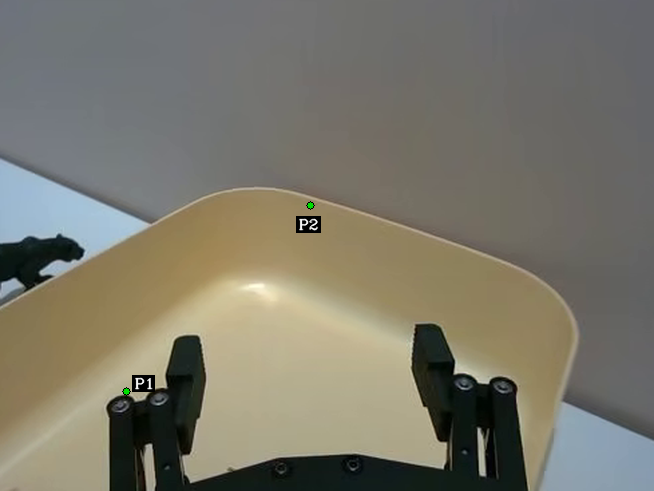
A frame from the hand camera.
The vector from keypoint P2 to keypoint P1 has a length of 164 millimeters.
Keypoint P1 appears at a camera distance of 315 millimeters.
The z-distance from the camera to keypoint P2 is 347 millimeters.
